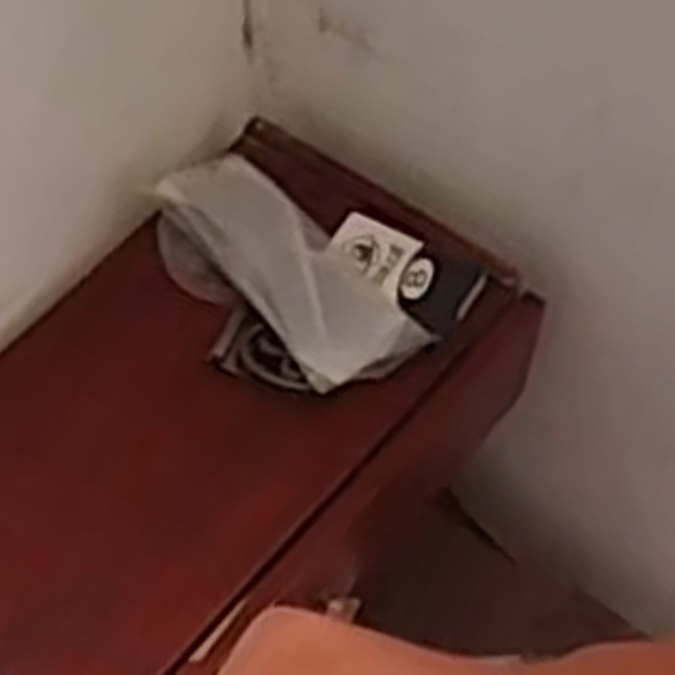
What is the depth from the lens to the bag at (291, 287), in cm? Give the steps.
Edge pixels: (169, 173), (383, 375)
Physical span across the view ≈ 16.3 cm
Span in the image = √((383 − 169)² + (375 − 173)²) = 294 px
Focal length ≈ 1480 px
Depth = focal length × physical span / span in the image = 1480 × 16.3 / 294 = 82.1 cm
